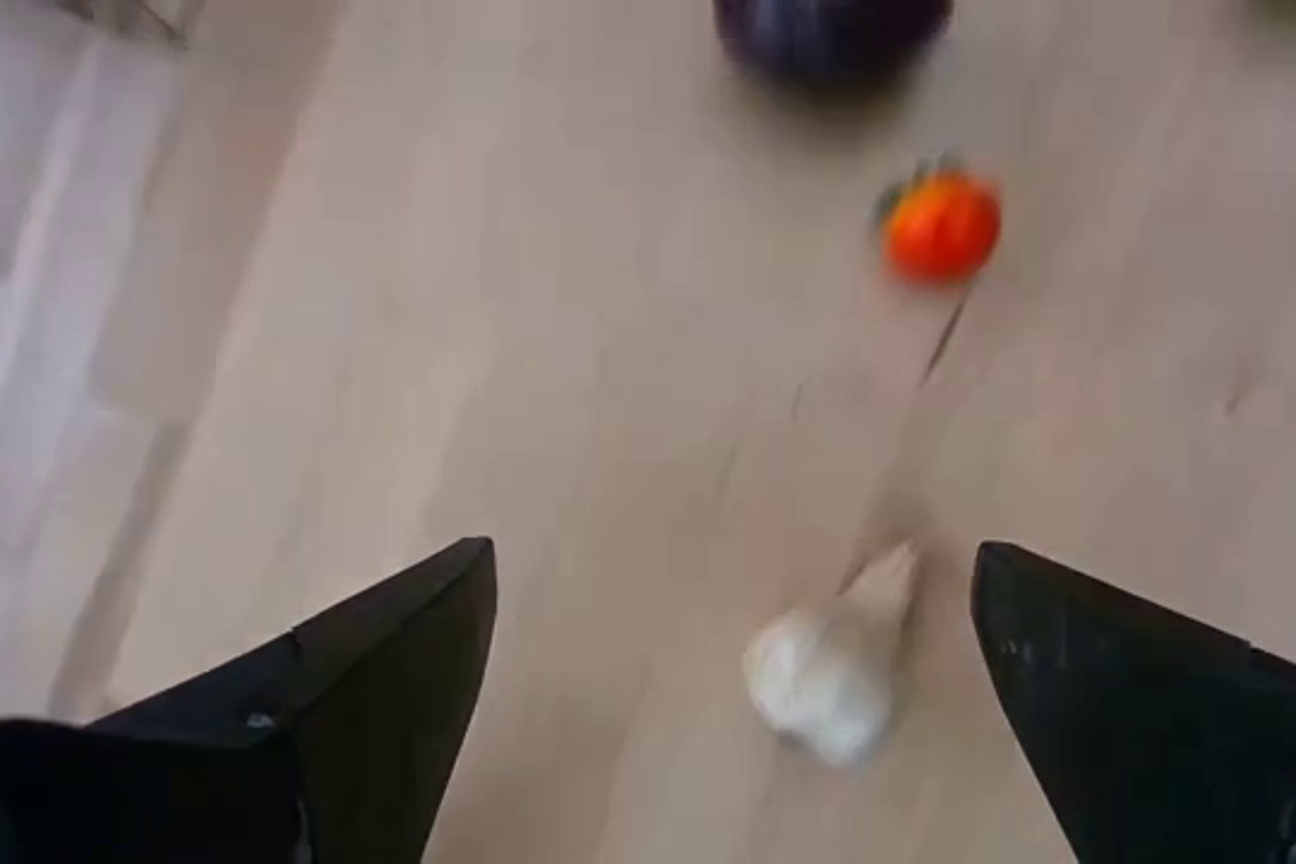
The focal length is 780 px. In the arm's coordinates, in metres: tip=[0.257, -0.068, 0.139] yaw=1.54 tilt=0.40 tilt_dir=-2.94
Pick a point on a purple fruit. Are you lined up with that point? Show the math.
Purple fruit: at (819, 44)
Spot straight below the gripper: (714, 513)
Offset right in the picture ≈ 0.032 m
Offset up in the picture ≈ 0.138 m
Picture right, in the arm's axes = (cos(yaw), sin(yaw)) = (cos(1.54), sin(1.54)) = (0.031, 1.000)
Picture up, in the arm's axes = (-sin(yaw), cos(yaw)) = (-1.000, 0.031)
Move = offset right × picture right + offset up × picture up = 0.032 × (0.031, 1.000) + 0.138 × (-1.000, 0.031) = (-0.137, 0.036) m
Goal = tip + move = (0.257, -0.068) + (-0.137, 0.036) = (0.120, -0.032) m
Length of the move = √((-0.137)² + 0.036²) = 0.142 m
Lined up (within 0.02 m)? 0.142 ≥ 0.02, so no
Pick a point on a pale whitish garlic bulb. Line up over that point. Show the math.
Pale whitish garlic bulb: at (819, 661)
Spot straight below the gripper: (714, 513)
Offset right in the picture ≈ 0.036 m
Offset up in the picture ≈ -0.051 m
Picture right, in the arm's axes = (cos(yaw), sin(yaw)) = (cos(1.54), sin(1.54)) = (0.031, 1.000)
Picture up, in the arm's axes = (-sin(yaw), cos(yaw)) = (-1.000, 0.031)
Move = offset right × picture right + offset up × picture up = 0.036 × (0.031, 1.000) + (-0.051) × (-1.000, 0.031) = (0.052, 0.034) m
Goal = tip + move = (0.257, -0.068) + (0.052, 0.034) = (0.309, -0.034) m
Length of the move = √(0.052² + 0.034²) = 0.062 m
Lined up already (within 0.02 m)? 0.062 ≥ 0.02, so no
